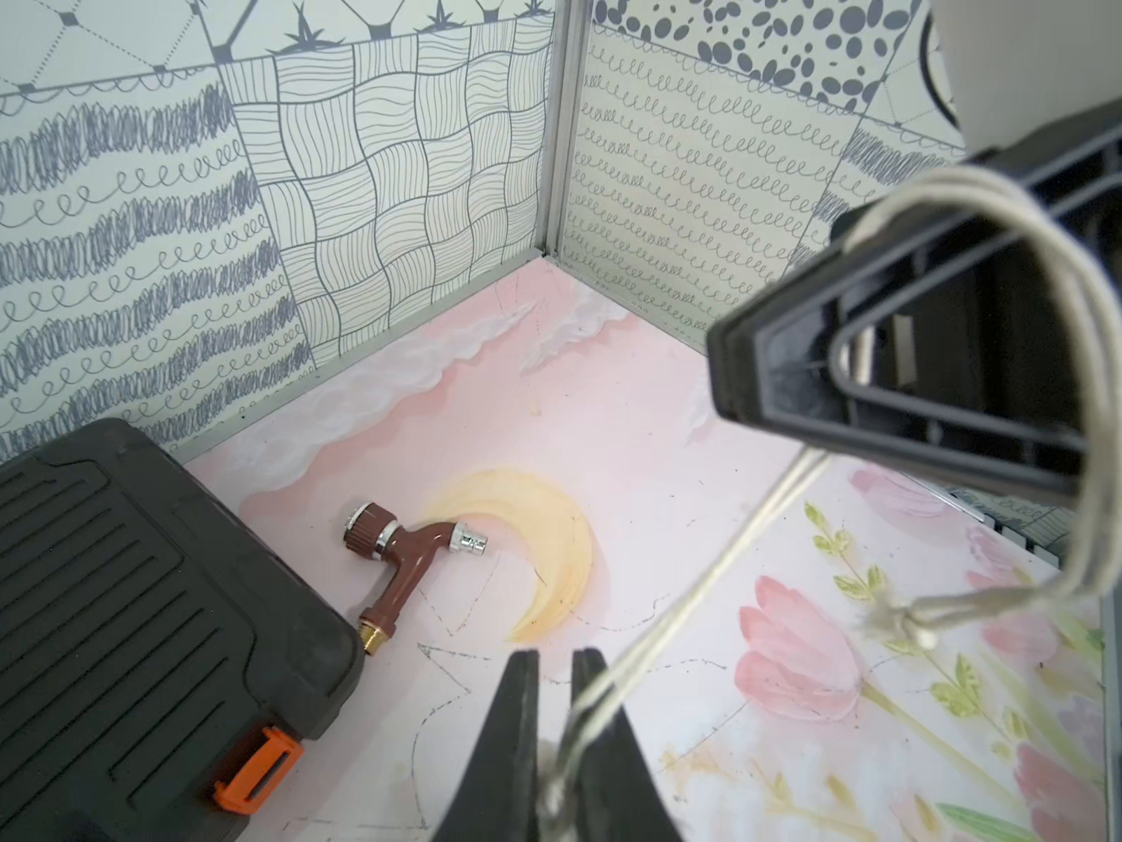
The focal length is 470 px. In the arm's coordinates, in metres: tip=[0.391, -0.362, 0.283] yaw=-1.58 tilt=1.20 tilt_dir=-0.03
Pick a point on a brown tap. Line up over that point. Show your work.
Brown tap: pixel (400, 560)
Going straight down, the gripper lands at: (527, 805)
Offset right in the picture ≈ -0.105 m
Offset up in the picture ≈ 0.140 m
Picture right, in the arm's axes = (cos(yaw), sin(yaw)) = (cos(-1.58), sin(-1.58)) = (-0.009, -1.000)
Picture up, in the arm's axes = (-sin(yaw), cos(yaw)) = (1.000, -0.009)
Move = offset right × picture right + offset up × picture up = -0.105 × (-0.009, -1.000) + 0.140 × (1.000, -0.009) = (0.141, 0.104) m
Goal = tip + move = (0.391, -0.362) + (0.141, 0.104) = (0.532, -0.258) m
Distance to move = √(0.141² + 0.104²) = 0.175 m
Lined up already (within 0.02 m)? 0.175 ≥ 0.02, so no
